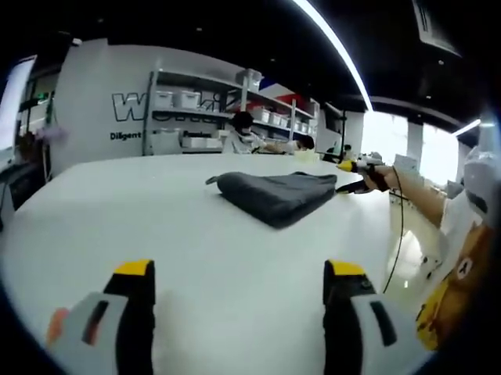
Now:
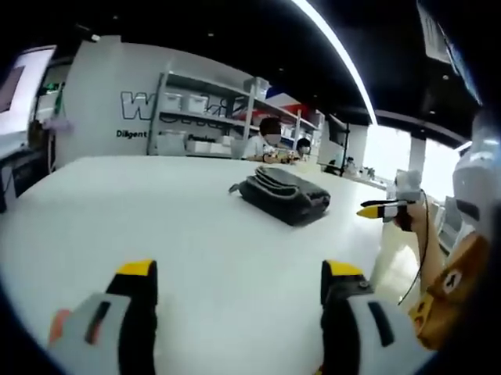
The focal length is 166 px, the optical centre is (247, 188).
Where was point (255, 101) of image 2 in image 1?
[248, 94]
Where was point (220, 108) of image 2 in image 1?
[213, 103]
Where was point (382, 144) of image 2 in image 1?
[379, 129]
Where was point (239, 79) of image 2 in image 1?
[231, 72]
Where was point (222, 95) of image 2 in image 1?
[215, 90]
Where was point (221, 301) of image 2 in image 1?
[226, 322]
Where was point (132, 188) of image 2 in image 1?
[125, 194]
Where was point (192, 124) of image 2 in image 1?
[186, 121]
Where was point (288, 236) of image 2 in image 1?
[294, 236]
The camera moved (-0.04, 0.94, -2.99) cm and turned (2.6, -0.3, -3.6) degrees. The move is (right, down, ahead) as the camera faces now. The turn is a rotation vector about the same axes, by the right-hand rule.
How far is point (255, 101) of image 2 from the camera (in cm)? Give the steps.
In image 1: (248, 94)
Lens distortion: too large to triangulate
Depth by eye ≈ 307.5 cm
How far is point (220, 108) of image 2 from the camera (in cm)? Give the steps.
In image 1: (213, 103)
Lens distortion: too large to triangulate
Depth by eye ≈ 313.5 cm
